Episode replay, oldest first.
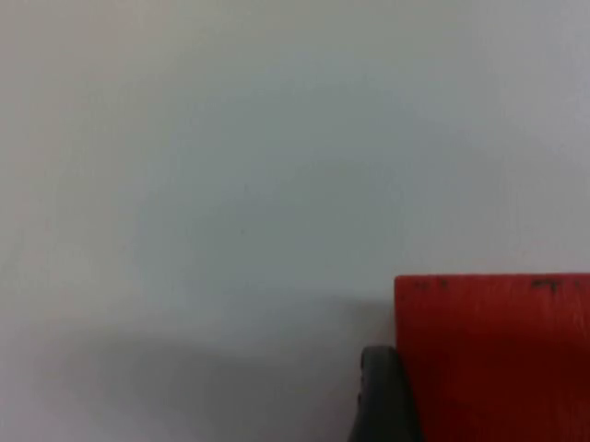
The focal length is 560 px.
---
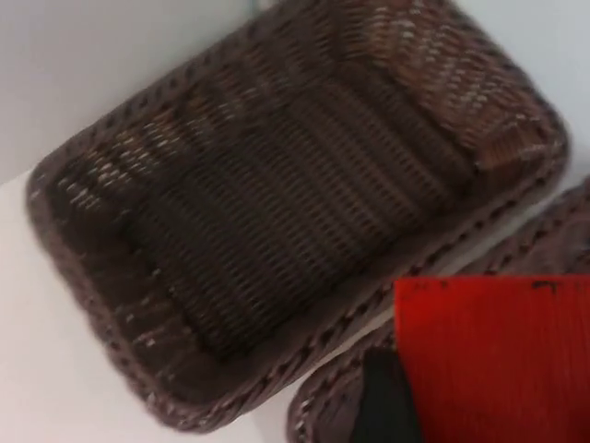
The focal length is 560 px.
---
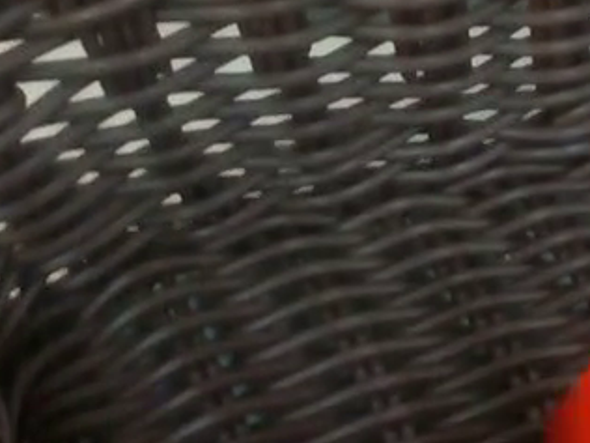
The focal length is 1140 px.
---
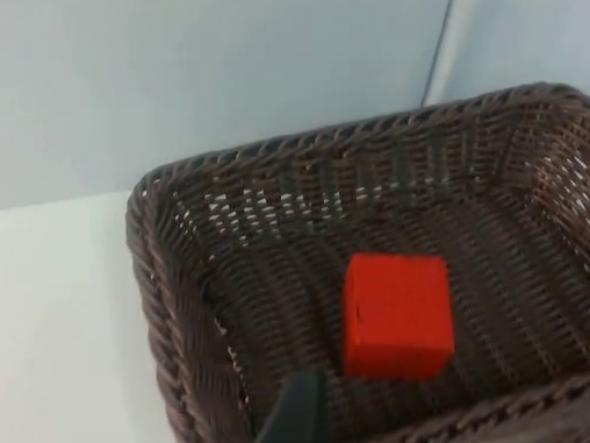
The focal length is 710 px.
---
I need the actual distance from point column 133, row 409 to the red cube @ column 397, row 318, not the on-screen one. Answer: around 0.153m
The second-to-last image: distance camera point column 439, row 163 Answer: around 0.196m
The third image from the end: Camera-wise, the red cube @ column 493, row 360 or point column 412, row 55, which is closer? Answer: the red cube @ column 493, row 360
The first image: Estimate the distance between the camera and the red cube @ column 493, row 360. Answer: around 0.101m
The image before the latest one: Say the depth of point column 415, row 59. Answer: around 0.182m
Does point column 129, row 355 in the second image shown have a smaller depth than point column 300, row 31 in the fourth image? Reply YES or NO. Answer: YES
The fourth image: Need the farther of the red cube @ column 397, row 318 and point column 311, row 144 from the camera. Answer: point column 311, row 144
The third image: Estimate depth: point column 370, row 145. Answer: around 0.192m
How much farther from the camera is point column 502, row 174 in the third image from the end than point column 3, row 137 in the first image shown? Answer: 0.163m
